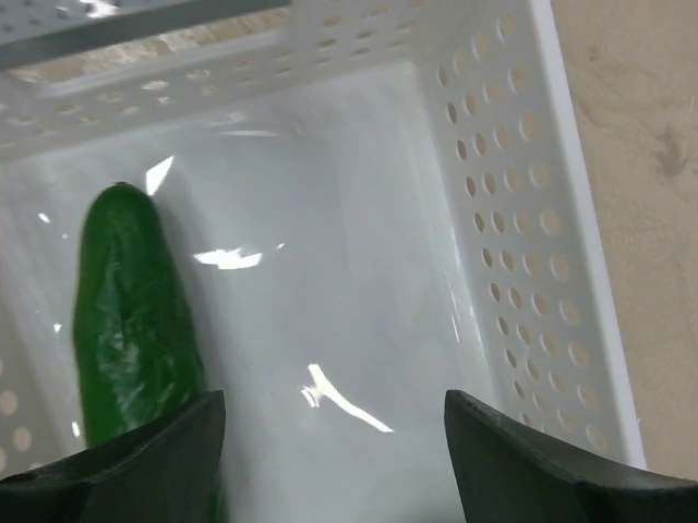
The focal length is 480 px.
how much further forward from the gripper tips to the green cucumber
1.0in
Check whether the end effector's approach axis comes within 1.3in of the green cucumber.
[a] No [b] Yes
[a]
